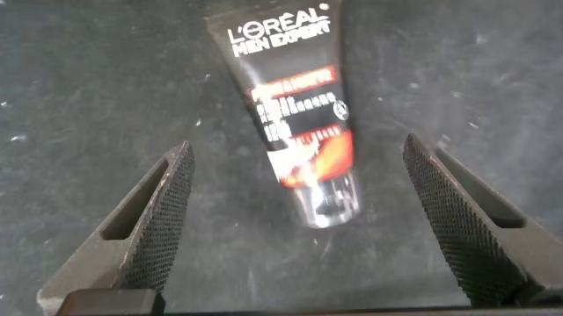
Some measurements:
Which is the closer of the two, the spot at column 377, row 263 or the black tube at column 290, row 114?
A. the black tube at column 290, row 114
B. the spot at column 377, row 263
A.
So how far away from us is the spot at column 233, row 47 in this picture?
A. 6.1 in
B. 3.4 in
A.
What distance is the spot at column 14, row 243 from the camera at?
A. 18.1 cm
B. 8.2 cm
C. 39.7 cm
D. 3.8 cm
A.
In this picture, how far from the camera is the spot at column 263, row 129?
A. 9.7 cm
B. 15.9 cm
B.
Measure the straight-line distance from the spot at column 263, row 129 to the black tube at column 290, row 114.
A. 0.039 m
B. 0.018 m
B.
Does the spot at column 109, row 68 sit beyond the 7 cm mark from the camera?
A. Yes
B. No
A.
